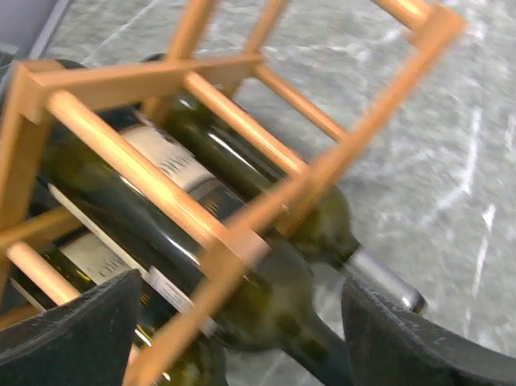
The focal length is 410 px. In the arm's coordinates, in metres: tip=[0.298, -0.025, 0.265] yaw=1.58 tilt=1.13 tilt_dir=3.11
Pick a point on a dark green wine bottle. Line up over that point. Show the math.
Dark green wine bottle: pixel (268, 319)
Where the gripper would land: (236, 288)
Gap right in the picture ≈ 0.021 m
Gap up in the picture ≈ -0.011 m
Picture right, in the arm's axes = (cos(yaw), sin(yaw)) = (cos(1.58), sin(1.58)) = (-0.009, 1.000)
Picture up, in the arm's axes = (-sin(yaw), cos(yaw)) = (-1.000, -0.009)
Move = gap right * picture right + gap up * picture up = 0.021 * (-0.009, 1.000) + (-0.011) * (-1.000, -0.009) = (0.011, 0.021) m
New position = tip + move = (0.298, -0.025) + (0.011, 0.021) = (0.309, -0.004) m
Length of the move = sqrt(0.011^2 + 0.021^2) = 0.024 m
Already lined up (within 0.02 m)? 0.024 >= 0.02, so no
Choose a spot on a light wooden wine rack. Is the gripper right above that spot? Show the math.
Light wooden wine rack: pixel (54, 93)
Where the gripper would land: (236, 288)
Gap right in the picture ≈ -0.080 m
Gap up in the picture ≈ 0.080 m
Picture right, in the arm's axes = (cos(yaw), sin(yaw)) = (cos(1.58), sin(1.58)) = (-0.009, 1.000)
Picture up, in the arm's axes = (-sin(yaw), cos(yaw)) = (-1.000, -0.009)
Move = gap right * picture right + gap up * picture up = -0.080 * (-0.009, 1.000) + 0.080 * (-1.000, -0.009) = (-0.079, -0.081) m
New position = tip + move = (0.298, -0.025) + (-0.079, -0.081) = (0.219, -0.106) m
Length of the move = sqrt((-0.079)^2 + (-0.081)^2) = 0.113 m
Lined up (within 0.02 m)? 0.113 >= 0.02, so no
